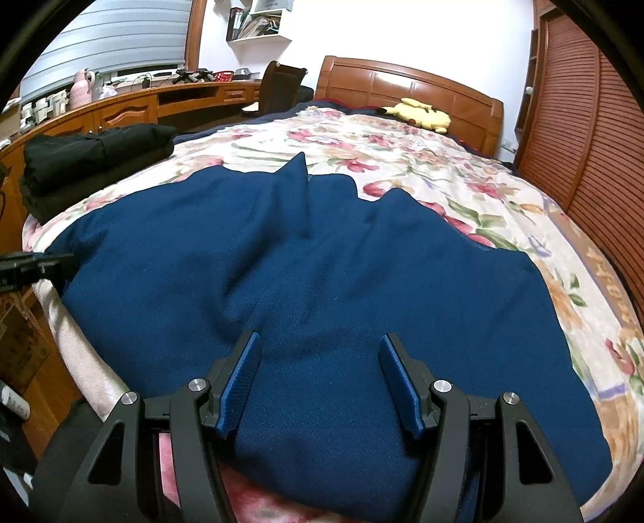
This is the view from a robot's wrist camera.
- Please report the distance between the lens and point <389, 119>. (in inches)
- Close to 52.5 in.
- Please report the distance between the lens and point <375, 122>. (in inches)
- Close to 50.8 in.
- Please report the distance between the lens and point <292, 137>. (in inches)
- Close to 27.8 in.
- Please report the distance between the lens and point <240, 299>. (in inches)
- Close to 6.6 in.
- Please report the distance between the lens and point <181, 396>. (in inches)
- Close to 2.7 in.
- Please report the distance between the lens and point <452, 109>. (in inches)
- Close to 52.6 in.
